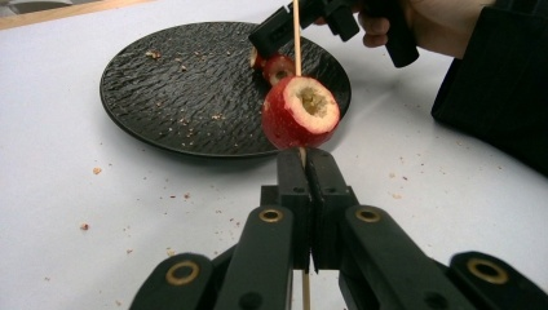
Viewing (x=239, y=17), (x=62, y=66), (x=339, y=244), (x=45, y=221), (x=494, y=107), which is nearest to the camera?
(x=339, y=244)

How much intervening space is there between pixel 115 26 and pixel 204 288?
14.77 inches

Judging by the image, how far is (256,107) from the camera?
23.5 centimetres

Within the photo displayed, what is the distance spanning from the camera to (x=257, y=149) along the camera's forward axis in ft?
0.610

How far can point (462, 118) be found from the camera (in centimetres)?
24.3

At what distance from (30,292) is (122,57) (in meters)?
0.189

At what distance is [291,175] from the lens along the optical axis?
0.084 meters

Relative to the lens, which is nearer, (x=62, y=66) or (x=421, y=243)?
(x=421, y=243)

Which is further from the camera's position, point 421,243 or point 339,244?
point 421,243

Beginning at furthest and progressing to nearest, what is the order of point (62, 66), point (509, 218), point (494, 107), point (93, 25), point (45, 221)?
1. point (93, 25)
2. point (62, 66)
3. point (494, 107)
4. point (509, 218)
5. point (45, 221)

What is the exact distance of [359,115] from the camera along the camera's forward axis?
0.840 feet

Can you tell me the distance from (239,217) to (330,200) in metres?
0.109

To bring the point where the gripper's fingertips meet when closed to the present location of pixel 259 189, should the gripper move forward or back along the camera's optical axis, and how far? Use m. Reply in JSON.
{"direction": "forward", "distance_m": 0.077}

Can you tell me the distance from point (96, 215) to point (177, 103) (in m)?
0.102

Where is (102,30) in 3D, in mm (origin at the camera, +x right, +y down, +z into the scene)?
(-199, -145, 322)

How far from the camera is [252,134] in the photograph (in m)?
0.204

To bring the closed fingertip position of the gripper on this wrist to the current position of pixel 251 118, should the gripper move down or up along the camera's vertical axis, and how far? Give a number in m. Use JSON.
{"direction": "up", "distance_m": 0.037}

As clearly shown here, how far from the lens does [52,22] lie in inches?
12.75

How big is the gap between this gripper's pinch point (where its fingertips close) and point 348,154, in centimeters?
11.7

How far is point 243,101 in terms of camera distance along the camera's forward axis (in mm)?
239

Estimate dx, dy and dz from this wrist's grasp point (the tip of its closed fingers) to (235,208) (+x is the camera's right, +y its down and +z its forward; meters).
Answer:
(-0.034, 0.026, 0.064)

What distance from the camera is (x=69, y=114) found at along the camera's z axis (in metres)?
0.223

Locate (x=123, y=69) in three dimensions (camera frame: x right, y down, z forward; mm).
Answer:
(-128, -73, 237)

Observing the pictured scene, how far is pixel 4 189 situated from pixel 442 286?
232mm

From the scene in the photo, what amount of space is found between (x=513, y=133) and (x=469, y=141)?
0.030 metres

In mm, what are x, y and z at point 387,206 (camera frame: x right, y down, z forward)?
(76, 34, 189)

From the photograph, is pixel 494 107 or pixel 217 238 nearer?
pixel 217 238
